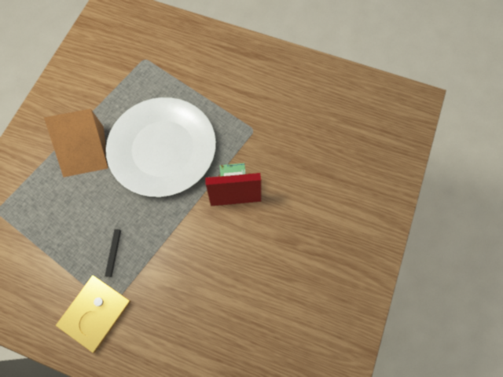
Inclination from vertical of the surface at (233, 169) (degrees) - 90 degrees
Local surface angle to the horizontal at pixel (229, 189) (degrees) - 80 degrees
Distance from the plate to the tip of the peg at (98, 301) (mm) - 7 mm
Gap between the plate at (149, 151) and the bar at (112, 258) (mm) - 73 mm
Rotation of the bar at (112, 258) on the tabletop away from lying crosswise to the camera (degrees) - 85 degrees
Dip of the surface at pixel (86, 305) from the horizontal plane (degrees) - 0 degrees
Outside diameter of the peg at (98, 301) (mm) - 14 mm
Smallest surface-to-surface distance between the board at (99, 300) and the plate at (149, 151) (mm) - 164 mm
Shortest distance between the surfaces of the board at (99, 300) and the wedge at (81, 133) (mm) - 202 mm
